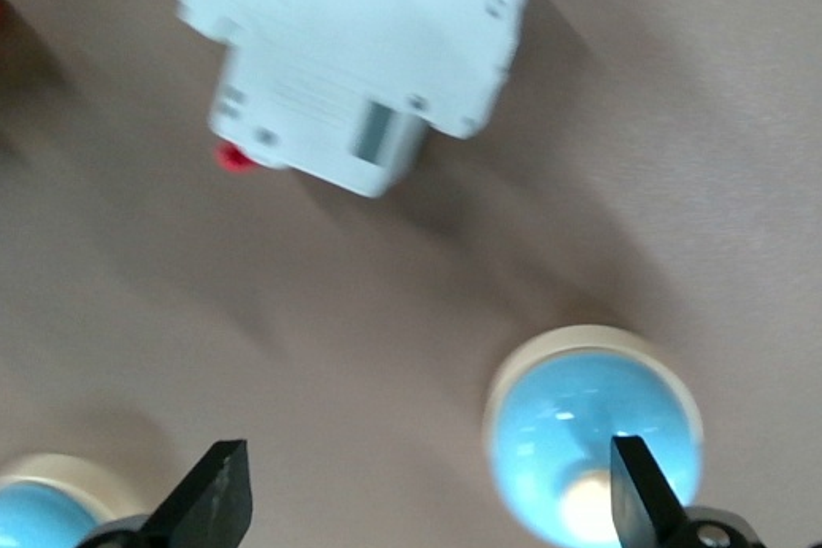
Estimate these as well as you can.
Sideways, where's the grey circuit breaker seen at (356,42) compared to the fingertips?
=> left 1.6 centimeters
